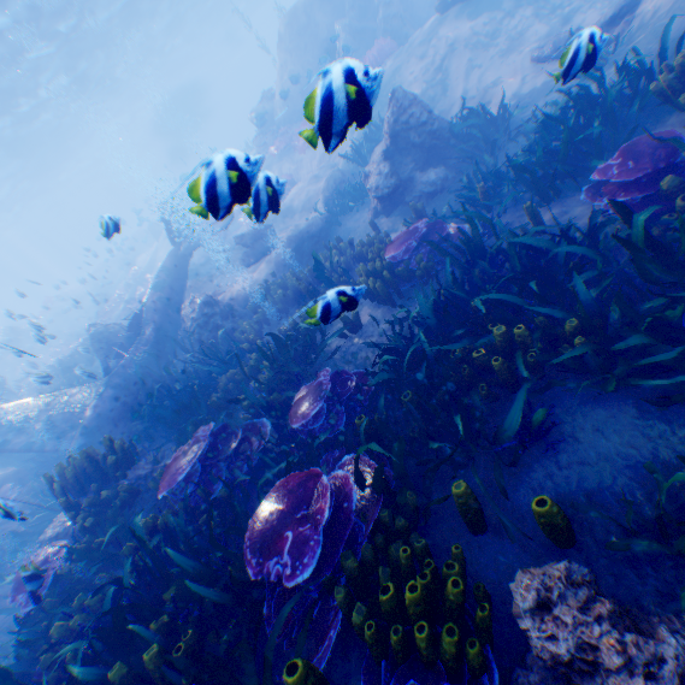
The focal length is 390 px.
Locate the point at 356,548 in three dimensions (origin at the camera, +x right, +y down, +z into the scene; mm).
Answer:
(134, 1853, 3442)

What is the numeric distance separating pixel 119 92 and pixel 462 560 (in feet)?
167

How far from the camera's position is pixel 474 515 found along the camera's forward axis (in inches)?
134

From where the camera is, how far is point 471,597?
3.21 m

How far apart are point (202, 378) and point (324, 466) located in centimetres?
544

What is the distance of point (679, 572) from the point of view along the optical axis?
2.68 m

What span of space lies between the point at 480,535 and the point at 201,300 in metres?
8.94

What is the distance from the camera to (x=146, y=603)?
12.4ft

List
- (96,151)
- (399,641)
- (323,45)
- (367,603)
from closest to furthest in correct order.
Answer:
(399,641) → (367,603) → (323,45) → (96,151)

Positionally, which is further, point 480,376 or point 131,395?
point 131,395

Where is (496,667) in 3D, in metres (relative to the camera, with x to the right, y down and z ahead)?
(1.04, 2.20, 2.56)

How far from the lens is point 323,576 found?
3.18 m

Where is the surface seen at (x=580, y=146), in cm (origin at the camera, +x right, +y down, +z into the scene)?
(393, -323, 631)

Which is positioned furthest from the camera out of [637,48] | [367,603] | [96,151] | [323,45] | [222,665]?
[96,151]

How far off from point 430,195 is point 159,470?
8.19 meters

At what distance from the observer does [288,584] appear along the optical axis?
2.98m

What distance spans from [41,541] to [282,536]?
6287mm

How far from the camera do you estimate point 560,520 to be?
289 centimetres

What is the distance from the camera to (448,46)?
41.7 feet

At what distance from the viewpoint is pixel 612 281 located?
4.56 m

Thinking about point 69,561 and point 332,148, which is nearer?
point 332,148

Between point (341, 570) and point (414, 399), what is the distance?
6.32 ft

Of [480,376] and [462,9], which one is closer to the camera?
[480,376]
